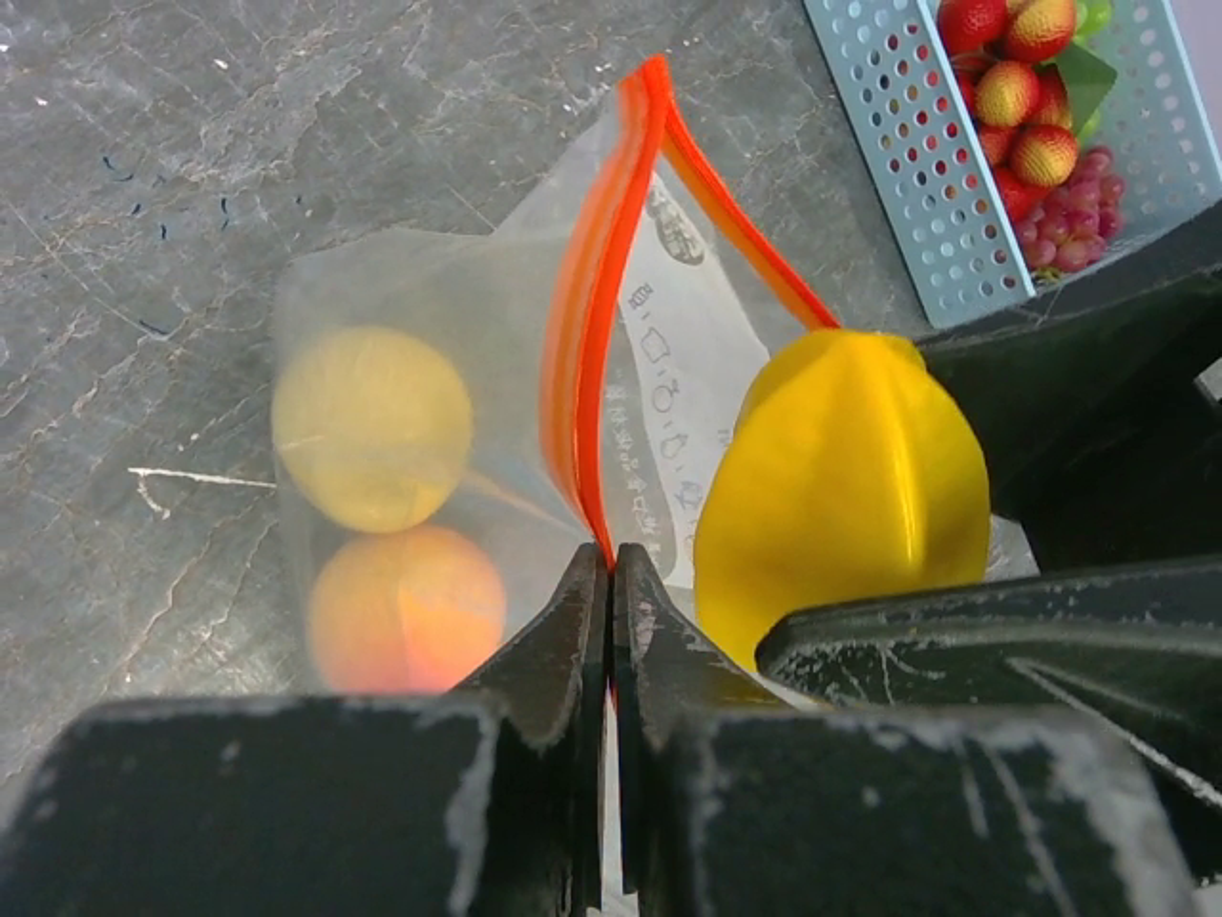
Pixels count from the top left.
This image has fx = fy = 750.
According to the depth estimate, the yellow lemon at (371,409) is 0.342 metres from the camera.
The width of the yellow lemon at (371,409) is 0.092 metres.
